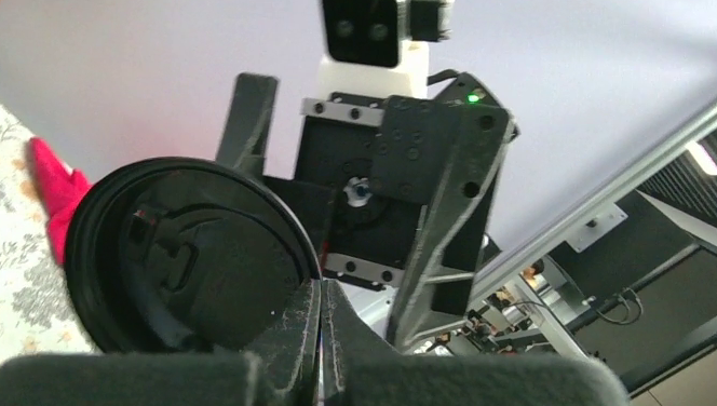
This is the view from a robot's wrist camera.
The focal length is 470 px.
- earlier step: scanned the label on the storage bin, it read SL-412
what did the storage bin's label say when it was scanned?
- it read SL-412
- Compare the depth of the point at column 3, row 305 and the spot @ column 193, row 258. Which is farther?
- the point at column 3, row 305
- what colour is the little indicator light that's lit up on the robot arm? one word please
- green
- Now find how far the point at column 688, row 31 is from the spot @ column 193, row 258. Answer in inches. A rough figure will do. Write numbers in words.
- thirty-four inches
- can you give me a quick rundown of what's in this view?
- a round black object is right in front of the camera, next to a surface with a floral pattern and something red on it. a robot arm with black plates and screws takes up the middle, against a pale wall. off to the right there's a metal frame and some cluttered equipment in the background.
- between the point at column 707, row 8 and the point at column 370, row 32 which is further from camera
- the point at column 707, row 8
- How far away from the viewer does the point at column 484, row 25 sit (inches)? A rough figure will do. Write numbers in words.
- thirty inches
